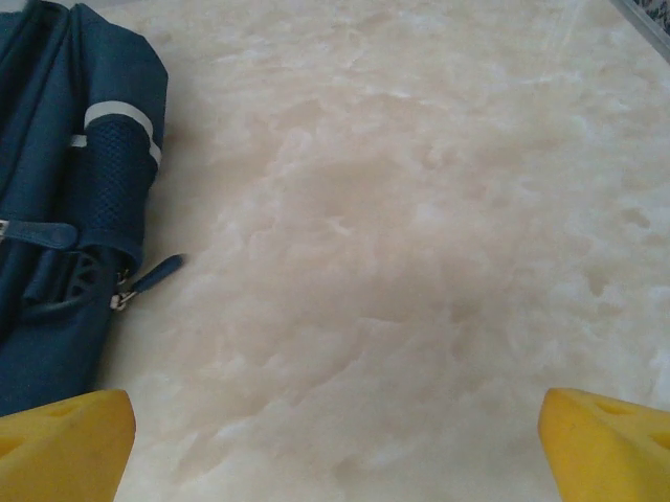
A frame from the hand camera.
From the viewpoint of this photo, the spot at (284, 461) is 17.5 centimeters away.
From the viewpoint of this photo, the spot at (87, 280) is 18.7 centimeters away.
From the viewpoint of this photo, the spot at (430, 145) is 26.2 centimeters away.
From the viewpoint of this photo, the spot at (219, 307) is 21.9 centimeters away.
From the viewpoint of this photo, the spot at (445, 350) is 19.2 centimeters away.
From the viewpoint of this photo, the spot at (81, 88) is 23.7 centimeters away.
